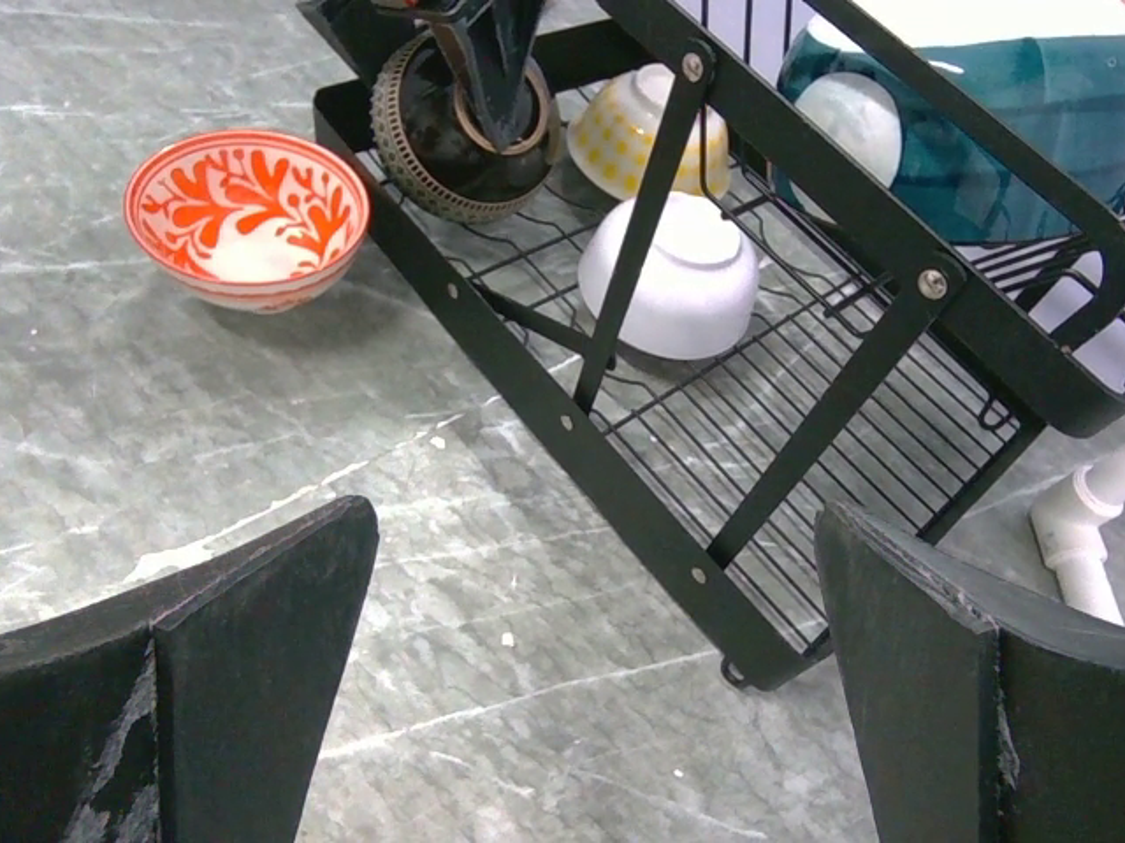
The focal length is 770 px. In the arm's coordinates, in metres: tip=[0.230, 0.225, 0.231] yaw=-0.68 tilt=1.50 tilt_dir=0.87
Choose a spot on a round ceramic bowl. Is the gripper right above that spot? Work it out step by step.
Round ceramic bowl: at (245, 201)
Where the gripper would land: (485, 760)
Error right in the image: about -0.170 m
Error up in the image: about 0.280 m
Image right, in the arm's axes = (cos(yaw), sin(yaw)) = (cos(-0.68), sin(-0.68)) = (0.778, -0.629)
Image up, in the arm's axes = (-sin(yaw), cos(yaw)) = (0.629, 0.778)
Move = error right * image right + error up * image up = -0.170 * (0.778, -0.629) + 0.280 * (0.629, 0.778) = (0.044, 0.325) m
New position = tip + move = (0.230, 0.225) + (0.044, 0.325) = (0.274, 0.550) m
Distance to move = sqrt(0.044^2 + 0.325^2) = 0.328 m
Lined up (within 0.02 m)? 0.328 >= 0.02, so no
